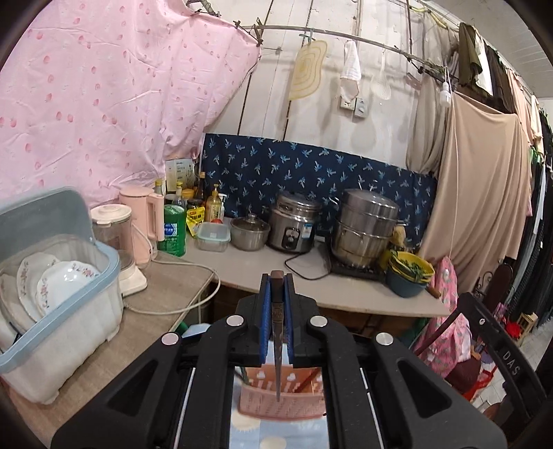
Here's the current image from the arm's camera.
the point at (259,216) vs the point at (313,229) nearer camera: the point at (313,229)
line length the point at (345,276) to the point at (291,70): 122.7 centimeters
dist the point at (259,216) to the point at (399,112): 115.2 centimeters
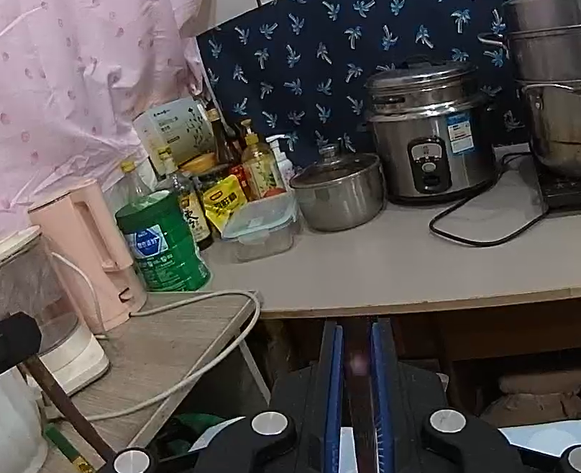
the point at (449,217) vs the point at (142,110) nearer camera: the point at (449,217)
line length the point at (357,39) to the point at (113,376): 90.7 centimeters
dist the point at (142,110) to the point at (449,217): 80.7 centimeters
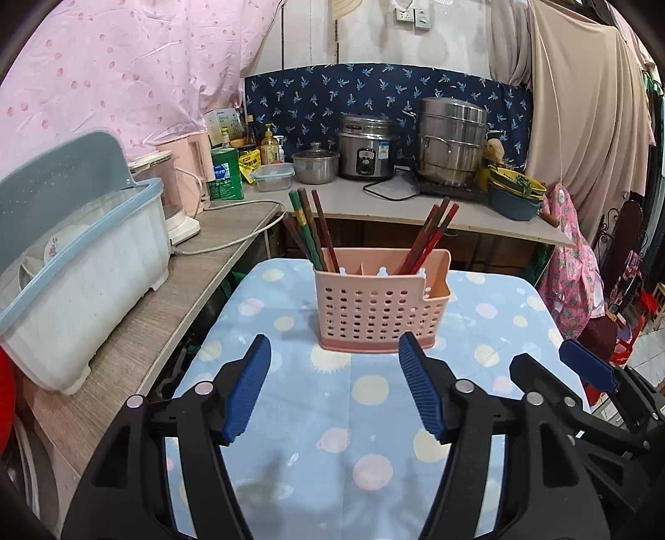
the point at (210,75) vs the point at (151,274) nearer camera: the point at (151,274)
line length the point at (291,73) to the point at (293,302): 111.7 centimeters
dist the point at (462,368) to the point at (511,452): 33.3 centimeters
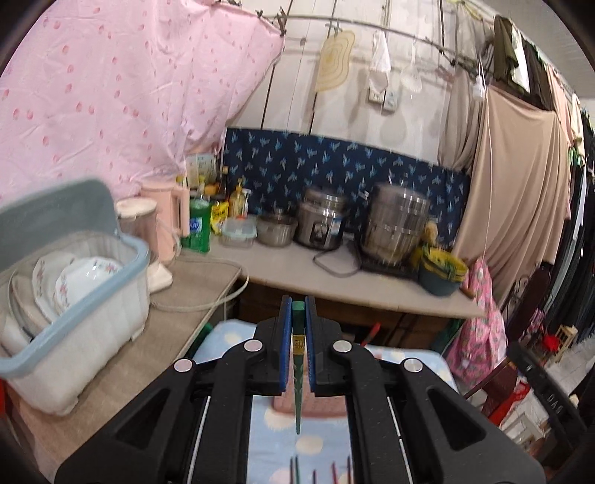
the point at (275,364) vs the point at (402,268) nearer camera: the point at (275,364)
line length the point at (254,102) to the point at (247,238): 86.3 centimeters
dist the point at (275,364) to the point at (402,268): 100.1 centimeters
